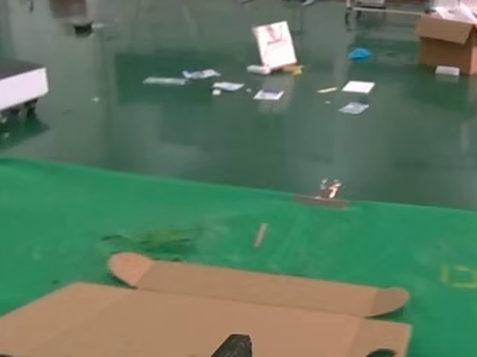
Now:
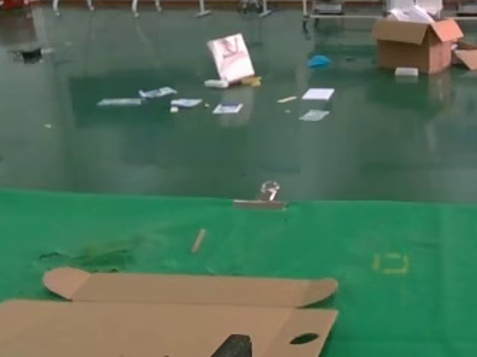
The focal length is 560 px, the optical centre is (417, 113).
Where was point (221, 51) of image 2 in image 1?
[265, 38]
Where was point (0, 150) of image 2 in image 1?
[49, 119]
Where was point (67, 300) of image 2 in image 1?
[132, 288]
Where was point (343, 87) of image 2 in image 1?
[383, 82]
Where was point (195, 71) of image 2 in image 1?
[238, 56]
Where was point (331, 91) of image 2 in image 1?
[371, 85]
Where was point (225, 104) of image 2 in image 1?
[266, 90]
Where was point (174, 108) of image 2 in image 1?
[216, 91]
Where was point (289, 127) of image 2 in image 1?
[328, 118]
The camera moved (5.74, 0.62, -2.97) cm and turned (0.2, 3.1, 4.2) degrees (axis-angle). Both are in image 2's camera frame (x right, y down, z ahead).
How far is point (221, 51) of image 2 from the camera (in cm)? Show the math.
Match in image 1: (265, 38)
Lens distortion: small
With the camera's turn undone = (265, 38) rotated by (-0.2, -3.1, -4.2) degrees = (227, 51)
Shift in x = 227 - 221 = 6 px, too small to triangulate
Depth ≈ 392.5 cm
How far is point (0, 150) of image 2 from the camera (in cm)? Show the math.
Match in image 1: (49, 119)
Lens distortion: too large to triangulate
Depth ≈ 301.6 cm
